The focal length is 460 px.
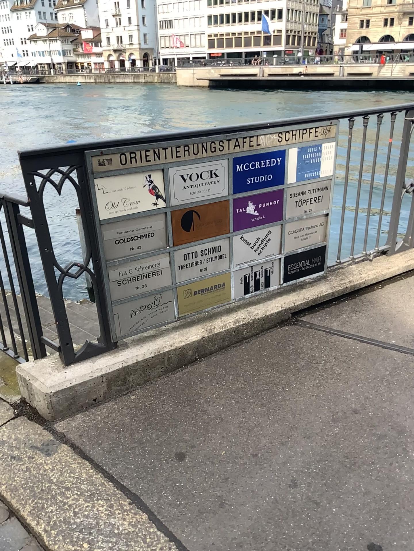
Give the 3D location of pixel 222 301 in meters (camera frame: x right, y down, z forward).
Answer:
(0.09, 0.18, 2.53)

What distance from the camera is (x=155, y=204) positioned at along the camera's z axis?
2123 mm

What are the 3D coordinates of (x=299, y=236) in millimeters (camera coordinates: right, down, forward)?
(548, -192, 2682)

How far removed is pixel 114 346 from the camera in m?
2.29

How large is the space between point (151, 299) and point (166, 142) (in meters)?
0.76

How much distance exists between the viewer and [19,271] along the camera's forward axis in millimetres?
2164

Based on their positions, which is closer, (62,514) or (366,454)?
(62,514)

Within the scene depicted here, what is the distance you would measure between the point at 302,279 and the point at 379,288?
1.93ft

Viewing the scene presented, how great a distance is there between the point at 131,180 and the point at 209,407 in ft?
3.58

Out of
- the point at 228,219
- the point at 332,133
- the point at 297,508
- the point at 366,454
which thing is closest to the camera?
the point at 297,508

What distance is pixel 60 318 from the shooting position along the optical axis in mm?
2064

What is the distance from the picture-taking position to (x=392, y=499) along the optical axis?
1636mm

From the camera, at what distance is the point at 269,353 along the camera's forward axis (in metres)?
2.46

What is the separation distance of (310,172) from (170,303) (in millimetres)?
1062

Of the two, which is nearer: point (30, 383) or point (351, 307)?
point (30, 383)

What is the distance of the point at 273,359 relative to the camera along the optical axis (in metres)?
2.41

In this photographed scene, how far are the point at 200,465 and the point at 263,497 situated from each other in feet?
0.92

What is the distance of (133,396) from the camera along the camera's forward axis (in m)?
2.22

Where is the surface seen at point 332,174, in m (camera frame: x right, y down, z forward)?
(0.72, -0.55, 2.62)

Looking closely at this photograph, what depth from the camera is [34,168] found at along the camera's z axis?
72.6 inches

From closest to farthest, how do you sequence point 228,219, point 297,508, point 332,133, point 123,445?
point 297,508 < point 123,445 < point 228,219 < point 332,133

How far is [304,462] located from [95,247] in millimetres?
1262

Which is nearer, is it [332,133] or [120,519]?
[120,519]
